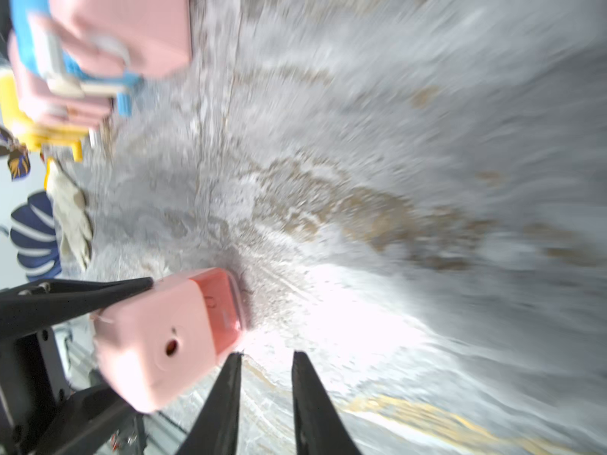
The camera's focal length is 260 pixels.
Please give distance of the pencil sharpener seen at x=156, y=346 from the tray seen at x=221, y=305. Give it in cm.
4.9cm.
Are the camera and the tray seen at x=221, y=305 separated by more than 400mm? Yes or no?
No.
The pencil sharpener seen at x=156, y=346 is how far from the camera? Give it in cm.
13.0cm.
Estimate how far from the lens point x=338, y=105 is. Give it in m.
0.132m.
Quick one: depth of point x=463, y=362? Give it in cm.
11.9cm.
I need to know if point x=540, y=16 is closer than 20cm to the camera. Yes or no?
Yes.
